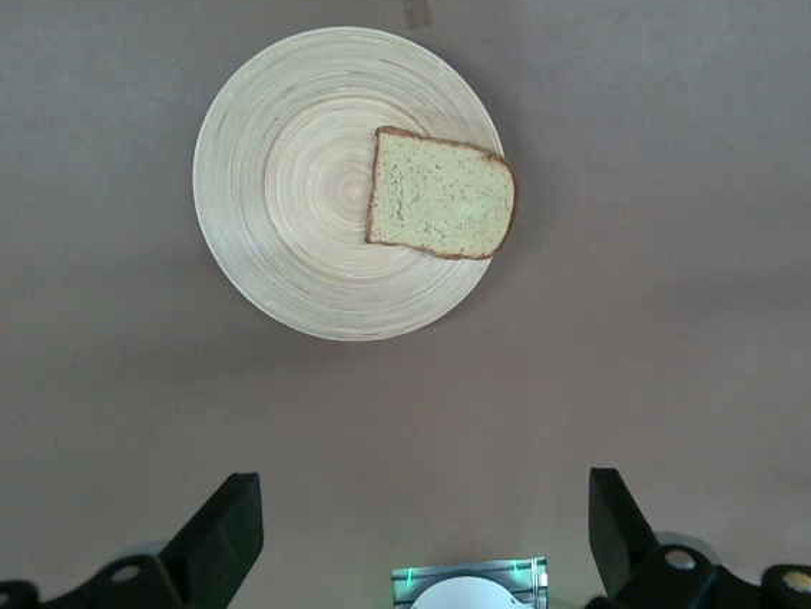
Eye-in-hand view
> The bread located at (444, 194) closer than 80 centimeters to the fingertips?
yes
